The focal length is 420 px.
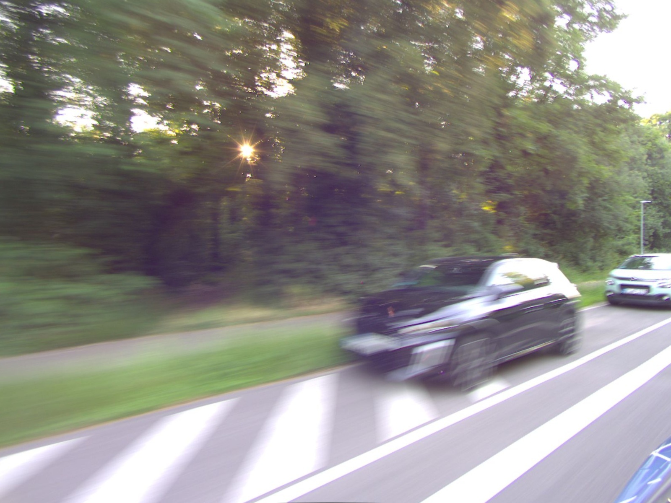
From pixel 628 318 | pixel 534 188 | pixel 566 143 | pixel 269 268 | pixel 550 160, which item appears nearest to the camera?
pixel 628 318

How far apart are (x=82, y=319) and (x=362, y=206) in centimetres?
751

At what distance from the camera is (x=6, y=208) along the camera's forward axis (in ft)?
33.6

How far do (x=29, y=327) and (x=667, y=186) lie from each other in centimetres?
5166

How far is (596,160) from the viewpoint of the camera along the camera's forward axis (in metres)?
21.5

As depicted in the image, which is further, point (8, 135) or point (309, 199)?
point (309, 199)

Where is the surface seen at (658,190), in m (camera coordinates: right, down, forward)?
(30.99, -5.63, 40.22)

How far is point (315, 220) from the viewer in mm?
12119

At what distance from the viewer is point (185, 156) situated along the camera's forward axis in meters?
15.7

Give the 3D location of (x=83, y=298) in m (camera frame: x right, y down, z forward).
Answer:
(-4.77, 0.86, 7.83)

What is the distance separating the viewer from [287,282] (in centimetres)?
1114

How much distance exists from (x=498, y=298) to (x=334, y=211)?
282 inches

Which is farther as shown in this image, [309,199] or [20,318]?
[309,199]

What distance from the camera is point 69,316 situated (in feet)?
24.2

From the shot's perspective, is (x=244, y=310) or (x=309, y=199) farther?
(x=309, y=199)

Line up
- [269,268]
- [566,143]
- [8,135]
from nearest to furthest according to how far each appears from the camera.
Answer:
1. [8,135]
2. [269,268]
3. [566,143]

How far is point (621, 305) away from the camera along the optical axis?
11647mm

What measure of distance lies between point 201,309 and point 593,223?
27.4 meters

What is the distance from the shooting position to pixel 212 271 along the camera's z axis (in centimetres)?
2367

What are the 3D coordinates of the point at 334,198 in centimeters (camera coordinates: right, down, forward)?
(-3, -141, 1158)

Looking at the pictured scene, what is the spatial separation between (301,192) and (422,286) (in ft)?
21.7

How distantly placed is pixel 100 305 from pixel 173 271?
429 inches

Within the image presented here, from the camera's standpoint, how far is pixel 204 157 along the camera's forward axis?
53.8ft
